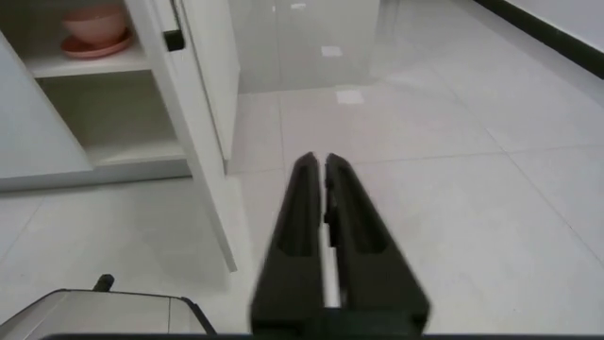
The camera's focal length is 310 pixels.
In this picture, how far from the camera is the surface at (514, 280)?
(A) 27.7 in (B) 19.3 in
A
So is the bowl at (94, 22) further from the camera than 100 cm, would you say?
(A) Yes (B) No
B
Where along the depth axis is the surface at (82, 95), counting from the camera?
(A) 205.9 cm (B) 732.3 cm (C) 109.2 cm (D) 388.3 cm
C
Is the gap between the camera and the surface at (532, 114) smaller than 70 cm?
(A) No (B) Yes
A
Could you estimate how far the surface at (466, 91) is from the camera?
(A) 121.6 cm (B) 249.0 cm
A
